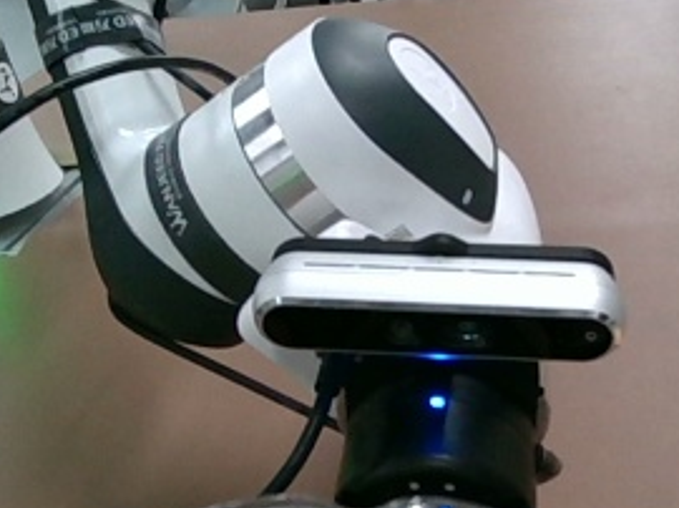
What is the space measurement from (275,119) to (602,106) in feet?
2.393

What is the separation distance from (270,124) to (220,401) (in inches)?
14.08

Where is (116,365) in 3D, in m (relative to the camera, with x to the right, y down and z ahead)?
(-0.155, 0.079, 0.699)

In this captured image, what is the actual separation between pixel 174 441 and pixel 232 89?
1.067ft

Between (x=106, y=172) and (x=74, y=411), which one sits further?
(x=74, y=411)

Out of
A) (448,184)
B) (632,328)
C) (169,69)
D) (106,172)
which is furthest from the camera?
(632,328)

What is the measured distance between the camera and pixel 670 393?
1.841ft

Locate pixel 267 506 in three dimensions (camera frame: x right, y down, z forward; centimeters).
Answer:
(-1.2, 4.4, 17.0)

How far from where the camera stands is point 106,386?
67.8cm

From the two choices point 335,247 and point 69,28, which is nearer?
point 335,247

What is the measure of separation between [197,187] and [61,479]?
331 millimetres

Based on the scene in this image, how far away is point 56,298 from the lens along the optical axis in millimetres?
804

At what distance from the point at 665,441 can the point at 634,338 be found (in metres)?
0.104

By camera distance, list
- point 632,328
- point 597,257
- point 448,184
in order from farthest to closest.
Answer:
1. point 632,328
2. point 448,184
3. point 597,257

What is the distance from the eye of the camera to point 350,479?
24.1 centimetres

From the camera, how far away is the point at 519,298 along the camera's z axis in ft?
0.775

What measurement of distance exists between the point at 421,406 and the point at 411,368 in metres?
0.013

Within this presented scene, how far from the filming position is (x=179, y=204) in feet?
1.108

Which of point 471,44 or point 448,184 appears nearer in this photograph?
point 448,184

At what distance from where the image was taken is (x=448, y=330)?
240 millimetres

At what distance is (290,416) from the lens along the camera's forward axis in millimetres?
611

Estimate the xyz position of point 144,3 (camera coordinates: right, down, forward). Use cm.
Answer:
(-8.6, -11.1, 45.1)

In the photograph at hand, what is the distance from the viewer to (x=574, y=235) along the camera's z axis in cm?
75.4
